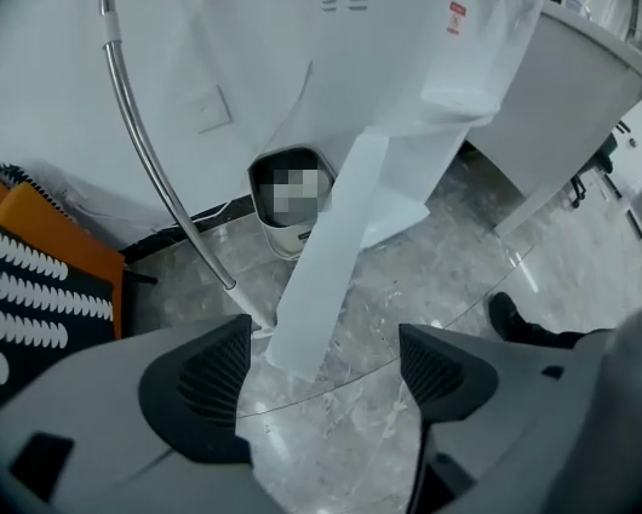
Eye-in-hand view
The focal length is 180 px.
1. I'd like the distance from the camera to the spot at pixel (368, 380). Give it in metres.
0.428 m
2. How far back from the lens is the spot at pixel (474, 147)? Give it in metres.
0.745 m
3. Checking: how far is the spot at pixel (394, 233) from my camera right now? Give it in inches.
21.7 in
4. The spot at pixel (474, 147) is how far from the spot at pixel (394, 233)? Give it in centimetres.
88.1 cm
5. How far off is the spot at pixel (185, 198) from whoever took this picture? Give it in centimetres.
46.6 cm
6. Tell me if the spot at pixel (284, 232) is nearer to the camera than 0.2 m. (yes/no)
no
